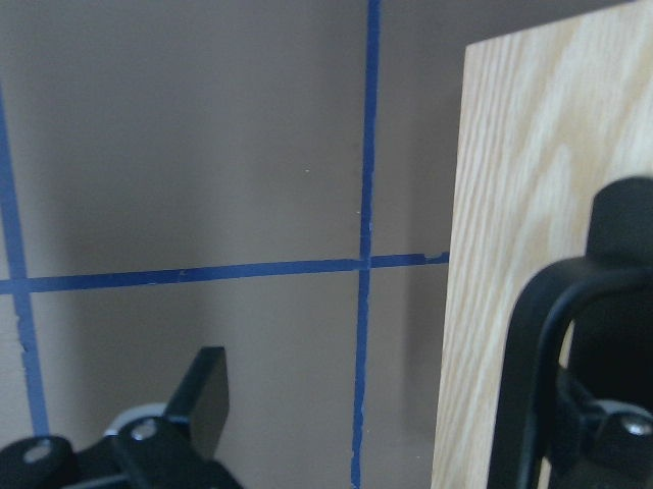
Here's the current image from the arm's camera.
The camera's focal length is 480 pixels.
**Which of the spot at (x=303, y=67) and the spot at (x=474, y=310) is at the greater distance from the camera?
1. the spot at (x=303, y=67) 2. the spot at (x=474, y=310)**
1. the spot at (x=303, y=67)

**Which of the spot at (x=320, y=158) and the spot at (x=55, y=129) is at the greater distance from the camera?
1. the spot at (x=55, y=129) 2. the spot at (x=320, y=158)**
2. the spot at (x=320, y=158)

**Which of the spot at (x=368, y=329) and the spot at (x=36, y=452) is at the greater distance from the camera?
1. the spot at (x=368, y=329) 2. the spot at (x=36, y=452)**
1. the spot at (x=368, y=329)

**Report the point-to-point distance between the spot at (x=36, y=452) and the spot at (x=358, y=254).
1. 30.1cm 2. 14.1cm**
1. 30.1cm

